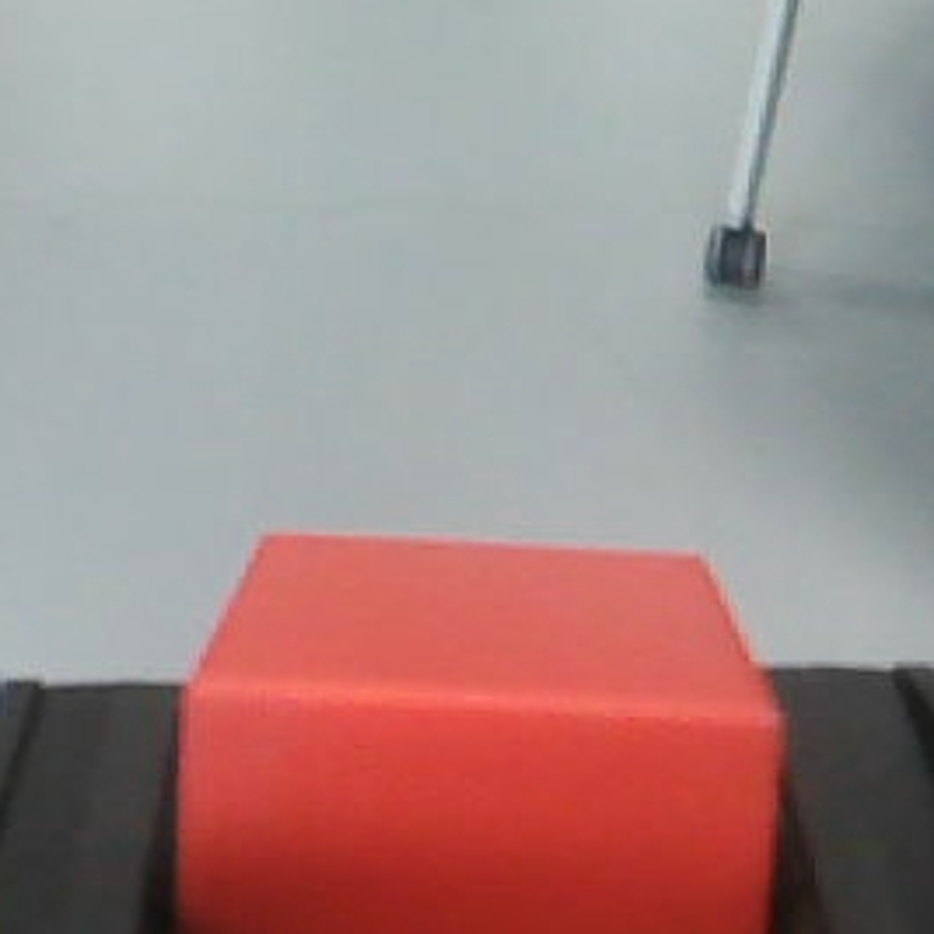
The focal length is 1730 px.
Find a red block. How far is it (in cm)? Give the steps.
Pixel: (477, 781)
Edges: (180, 879), (767, 879)
Apparent span = 767 - 180 = 587 px
Real span ≈ 3.5 cm
Distance from the camera = focal length · real span / apparent span = 1730 · 3.5 / 587 = 10.3 cm
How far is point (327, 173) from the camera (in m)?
1.606
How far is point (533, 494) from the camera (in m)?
1.336
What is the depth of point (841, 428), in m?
1.356
